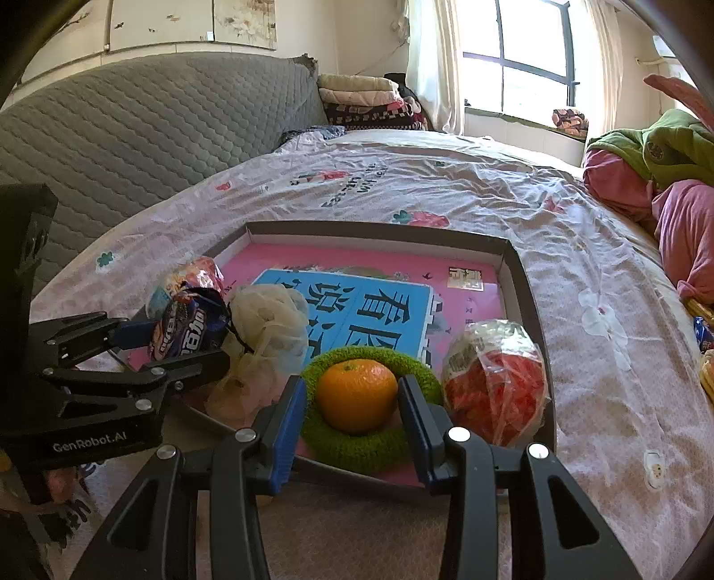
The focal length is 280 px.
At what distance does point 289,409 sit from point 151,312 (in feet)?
0.555

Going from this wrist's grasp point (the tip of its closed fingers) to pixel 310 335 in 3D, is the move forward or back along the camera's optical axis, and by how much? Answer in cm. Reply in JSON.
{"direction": "forward", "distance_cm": 6.4}

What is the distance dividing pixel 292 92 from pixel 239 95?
424 millimetres

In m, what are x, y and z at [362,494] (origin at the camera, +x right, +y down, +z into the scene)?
(0.004, 0.086, 0.109)

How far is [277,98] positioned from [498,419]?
1.493 metres

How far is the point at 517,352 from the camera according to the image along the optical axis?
10.2cm

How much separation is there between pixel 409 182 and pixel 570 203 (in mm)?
339

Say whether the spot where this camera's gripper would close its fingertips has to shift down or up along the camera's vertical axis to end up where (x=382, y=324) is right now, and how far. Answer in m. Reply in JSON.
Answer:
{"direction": "up", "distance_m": 0.028}

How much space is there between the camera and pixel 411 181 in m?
0.466

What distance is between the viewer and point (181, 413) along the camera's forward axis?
0.134 meters

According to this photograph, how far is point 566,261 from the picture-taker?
0.254 metres

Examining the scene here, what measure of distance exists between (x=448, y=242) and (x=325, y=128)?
138.9cm

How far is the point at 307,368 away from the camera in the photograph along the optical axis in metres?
0.144

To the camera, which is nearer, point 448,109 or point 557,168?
point 557,168

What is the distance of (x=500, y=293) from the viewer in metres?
0.210

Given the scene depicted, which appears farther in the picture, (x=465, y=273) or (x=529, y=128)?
(x=529, y=128)

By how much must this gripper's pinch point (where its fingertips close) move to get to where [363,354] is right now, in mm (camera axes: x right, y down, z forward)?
(3, -13, 20)

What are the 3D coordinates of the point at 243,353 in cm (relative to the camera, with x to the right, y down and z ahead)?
(-6.5, 2.4, 15.0)

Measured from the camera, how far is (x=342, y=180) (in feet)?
1.536

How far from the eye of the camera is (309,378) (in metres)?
0.138

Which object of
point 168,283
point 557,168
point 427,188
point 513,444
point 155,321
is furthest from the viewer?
point 557,168

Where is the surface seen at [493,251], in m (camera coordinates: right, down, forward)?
(0.134, -0.059, 0.236)

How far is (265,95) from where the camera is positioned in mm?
933

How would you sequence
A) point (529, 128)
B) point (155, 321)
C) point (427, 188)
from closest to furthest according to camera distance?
point (155, 321)
point (427, 188)
point (529, 128)

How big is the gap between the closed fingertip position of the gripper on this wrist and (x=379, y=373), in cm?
1.4

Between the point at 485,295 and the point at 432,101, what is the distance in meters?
2.430

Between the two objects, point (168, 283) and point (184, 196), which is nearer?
point (168, 283)
